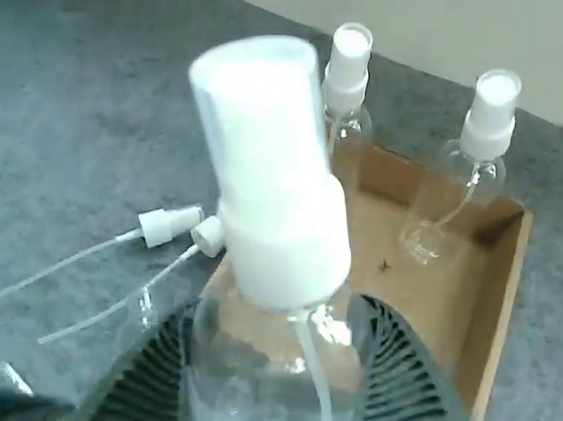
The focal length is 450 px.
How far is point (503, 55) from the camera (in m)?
0.371
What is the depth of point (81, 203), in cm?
31.4
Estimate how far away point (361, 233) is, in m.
0.315
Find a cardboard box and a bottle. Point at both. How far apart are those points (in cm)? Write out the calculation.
Cardboard box: at (457, 300), depth ≈ 29.1 cm
Bottle: at (463, 178), depth ≈ 23.6 cm
Gap in the image plane ≈ 7.6 cm
Depth gap = 29.1 - 23.6 = 5.5 cm
Straight-line distance = sqrt(gap in the image plane^2 + depth gap^2) = sqrt(7.6^2 + 5.5^2) = 9.4 cm
